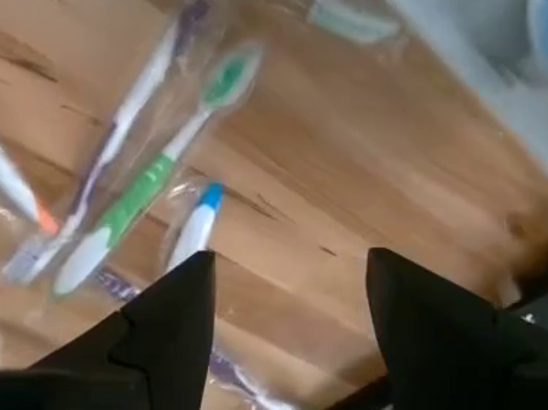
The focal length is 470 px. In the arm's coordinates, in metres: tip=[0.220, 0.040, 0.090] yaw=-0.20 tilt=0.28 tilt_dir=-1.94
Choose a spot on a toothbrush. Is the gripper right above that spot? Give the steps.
Toothbrush: pixel (236, 72)
Spot straight below the gripper: (293, 79)
Gap right in the picture ≈ -0.022 m
Gap up in the picture ≈ 0.004 m
Picture right, in the arm's axes = (cos(yaw), sin(yaw)) = (cos(-0.20), sin(-0.20)) = (0.980, -0.199)
Picture up, in the arm's axes = (-sin(yaw), cos(yaw)) = (0.199, 0.980)
Move = gap right · picture right + gap up · picture up = -0.022 · (0.980, -0.199) + 0.004 · (0.199, 0.980) = (-0.021, 0.008) m
New position = tip + move = (0.220, 0.040) + (-0.021, 0.008) = (0.199, 0.048) m
Distance to move = √((-0.021)² + 0.008²) = 0.022 m
Lined up (within 0.02 m)? 0.022 ≥ 0.02, so no
